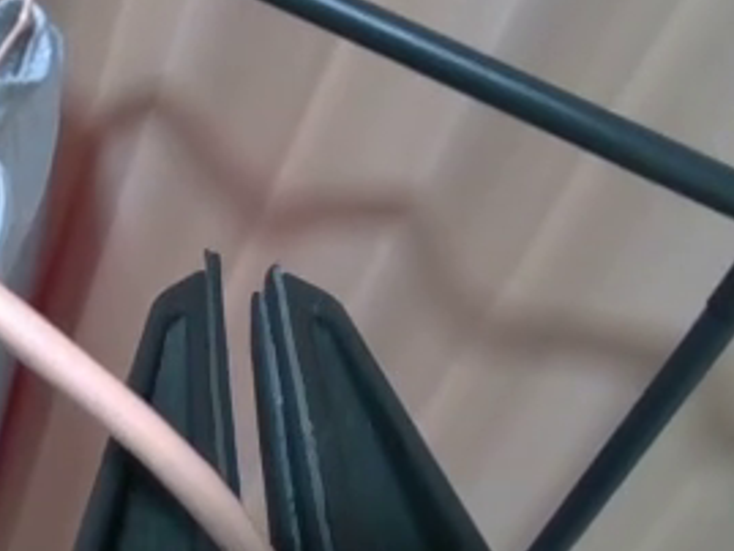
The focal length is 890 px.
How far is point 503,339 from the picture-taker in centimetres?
72.7

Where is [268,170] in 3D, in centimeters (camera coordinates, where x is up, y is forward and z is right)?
(8.0, 68.3, -7.6)

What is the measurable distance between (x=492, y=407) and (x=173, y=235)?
0.30 m

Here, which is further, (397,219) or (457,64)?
(397,219)

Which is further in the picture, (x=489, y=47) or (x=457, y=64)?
(x=489, y=47)

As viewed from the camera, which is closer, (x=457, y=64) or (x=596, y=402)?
(x=457, y=64)

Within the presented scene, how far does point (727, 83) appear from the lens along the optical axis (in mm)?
642

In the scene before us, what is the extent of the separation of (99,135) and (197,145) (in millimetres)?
80

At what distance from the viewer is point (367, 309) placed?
0.73 meters

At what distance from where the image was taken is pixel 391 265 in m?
0.71

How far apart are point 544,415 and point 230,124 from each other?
0.34 m

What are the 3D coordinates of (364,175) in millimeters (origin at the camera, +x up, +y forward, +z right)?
(73, 682, -4)

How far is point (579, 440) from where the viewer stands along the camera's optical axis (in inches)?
30.12

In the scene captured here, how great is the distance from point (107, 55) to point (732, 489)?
0.61 meters

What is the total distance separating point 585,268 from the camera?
27.62 inches

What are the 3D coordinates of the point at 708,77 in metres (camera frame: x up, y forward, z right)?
(0.126, 0.640, 0.214)

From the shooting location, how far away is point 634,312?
0.72m

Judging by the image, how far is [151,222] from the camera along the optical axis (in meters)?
0.71

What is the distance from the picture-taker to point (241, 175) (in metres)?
0.69

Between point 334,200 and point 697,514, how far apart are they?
1.338ft

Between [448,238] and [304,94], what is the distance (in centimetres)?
15.5
